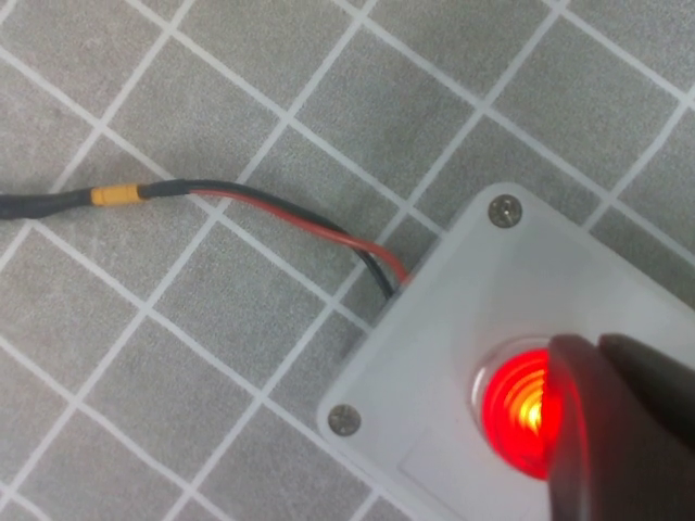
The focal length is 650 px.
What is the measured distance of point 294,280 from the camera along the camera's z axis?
0.717 ft

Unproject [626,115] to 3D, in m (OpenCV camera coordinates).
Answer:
(0.090, -0.048, 0.208)

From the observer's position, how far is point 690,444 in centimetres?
7.0

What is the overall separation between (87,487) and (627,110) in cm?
21.7

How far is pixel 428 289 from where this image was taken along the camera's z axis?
0.15m

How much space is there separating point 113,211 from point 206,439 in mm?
83

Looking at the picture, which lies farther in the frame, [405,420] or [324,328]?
[324,328]

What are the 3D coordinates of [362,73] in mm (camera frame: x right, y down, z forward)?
(8, -64, 216)

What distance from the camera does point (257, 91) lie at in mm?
219

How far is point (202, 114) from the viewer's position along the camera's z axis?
8.70 inches

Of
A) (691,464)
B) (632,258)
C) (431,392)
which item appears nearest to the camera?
(691,464)

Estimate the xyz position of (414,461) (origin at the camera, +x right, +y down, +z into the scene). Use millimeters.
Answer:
(17, 43, 147)

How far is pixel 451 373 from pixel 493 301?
0.02 meters

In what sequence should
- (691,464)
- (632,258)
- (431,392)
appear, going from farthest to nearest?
(632,258), (431,392), (691,464)

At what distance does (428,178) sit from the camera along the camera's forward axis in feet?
0.70

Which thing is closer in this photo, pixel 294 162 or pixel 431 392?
pixel 431 392

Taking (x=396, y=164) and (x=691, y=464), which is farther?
(x=396, y=164)

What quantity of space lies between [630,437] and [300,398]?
15.7 cm

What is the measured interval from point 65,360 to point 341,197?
4.32 inches

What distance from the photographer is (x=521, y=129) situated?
8.32 inches

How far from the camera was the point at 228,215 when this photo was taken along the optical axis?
22.0 cm

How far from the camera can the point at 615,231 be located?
20.9 centimetres

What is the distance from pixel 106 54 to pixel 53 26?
0.02 meters
